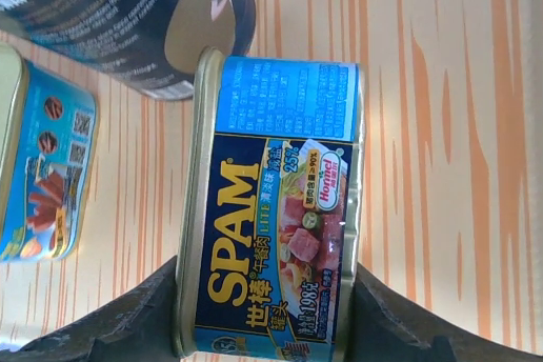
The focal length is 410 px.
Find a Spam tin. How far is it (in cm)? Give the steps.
Location: (265, 275)
Opposite edges: (257, 356), (288, 61)
Size in pixels = √((288 − 257)² + (356 − 61)²) = 297 px
Actual size ≈ 8.4 cm
Distance from the camera = focal length × actual size / size in pixels = 410 × 8.4 / 297 = 11.6 cm
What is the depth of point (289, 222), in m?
0.112
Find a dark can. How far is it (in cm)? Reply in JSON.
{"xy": [139, 22], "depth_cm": 13.1}
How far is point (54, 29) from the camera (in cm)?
12.2
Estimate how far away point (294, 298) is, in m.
0.109
